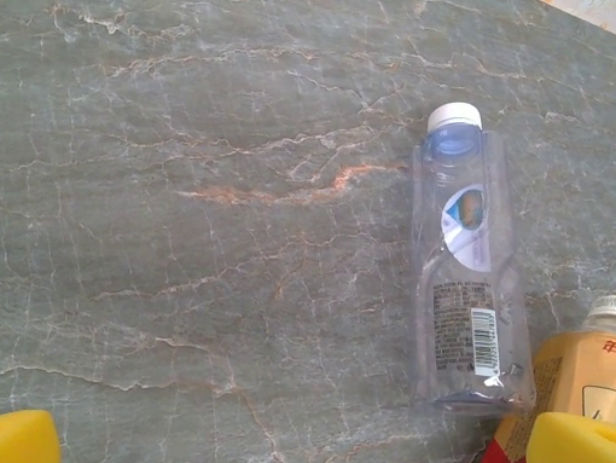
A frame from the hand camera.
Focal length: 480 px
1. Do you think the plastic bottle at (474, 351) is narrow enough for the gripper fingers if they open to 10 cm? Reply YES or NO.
YES.
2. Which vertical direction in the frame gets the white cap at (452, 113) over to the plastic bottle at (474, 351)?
Down.
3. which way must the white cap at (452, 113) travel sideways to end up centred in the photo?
Left.
